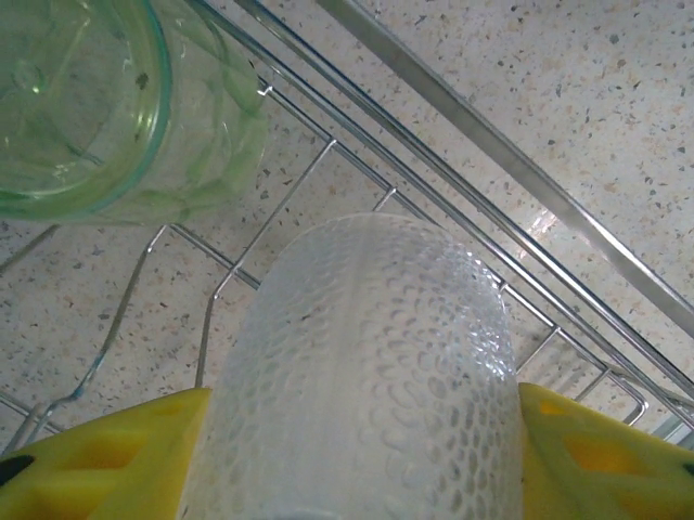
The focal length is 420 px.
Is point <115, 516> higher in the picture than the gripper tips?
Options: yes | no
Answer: no
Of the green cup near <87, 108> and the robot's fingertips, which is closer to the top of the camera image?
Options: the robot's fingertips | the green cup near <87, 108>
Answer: the green cup near <87, 108>
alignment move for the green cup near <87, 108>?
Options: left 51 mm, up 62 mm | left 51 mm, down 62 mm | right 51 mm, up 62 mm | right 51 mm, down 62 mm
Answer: left 51 mm, up 62 mm
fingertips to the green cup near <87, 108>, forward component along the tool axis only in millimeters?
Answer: 16 mm
